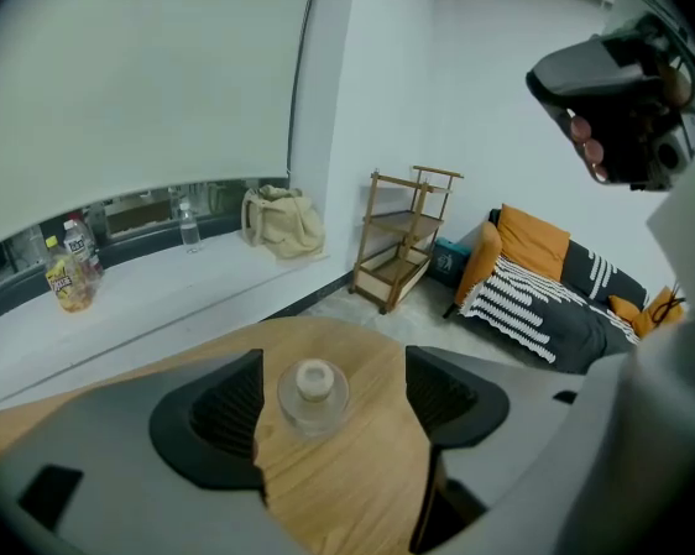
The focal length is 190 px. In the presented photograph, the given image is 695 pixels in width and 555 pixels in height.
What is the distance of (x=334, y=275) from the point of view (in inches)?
41.48

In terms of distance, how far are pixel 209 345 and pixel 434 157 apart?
176.2cm

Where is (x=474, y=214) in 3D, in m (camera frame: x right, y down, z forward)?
(1.006, -0.481, 1.271)

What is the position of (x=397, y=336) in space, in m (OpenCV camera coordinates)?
(0.258, 0.309, 0.938)

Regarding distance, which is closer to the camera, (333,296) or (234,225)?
(234,225)

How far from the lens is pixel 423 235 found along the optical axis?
881 millimetres

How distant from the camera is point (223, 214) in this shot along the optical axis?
0.763 metres

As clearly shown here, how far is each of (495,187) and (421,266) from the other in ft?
2.785

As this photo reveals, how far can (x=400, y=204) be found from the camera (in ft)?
4.377

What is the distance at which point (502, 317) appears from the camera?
78.8 centimetres

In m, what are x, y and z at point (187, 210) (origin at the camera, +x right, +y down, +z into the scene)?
(-0.532, -0.214, 0.477)

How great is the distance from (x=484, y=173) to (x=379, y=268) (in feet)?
3.606

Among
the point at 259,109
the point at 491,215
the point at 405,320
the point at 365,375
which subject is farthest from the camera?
the point at 491,215

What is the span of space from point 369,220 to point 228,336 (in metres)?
0.814

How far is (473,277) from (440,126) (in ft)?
4.066

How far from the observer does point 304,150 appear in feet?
2.190

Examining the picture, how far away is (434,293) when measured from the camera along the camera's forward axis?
1318 millimetres

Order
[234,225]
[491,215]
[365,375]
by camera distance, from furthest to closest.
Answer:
[491,215] > [234,225] > [365,375]

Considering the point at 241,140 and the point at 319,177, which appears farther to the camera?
the point at 319,177

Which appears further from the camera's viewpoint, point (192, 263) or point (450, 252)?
point (450, 252)

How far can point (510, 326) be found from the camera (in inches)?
30.47

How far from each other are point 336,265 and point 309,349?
776 mm

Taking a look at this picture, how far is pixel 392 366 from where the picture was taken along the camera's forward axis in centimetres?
26.6
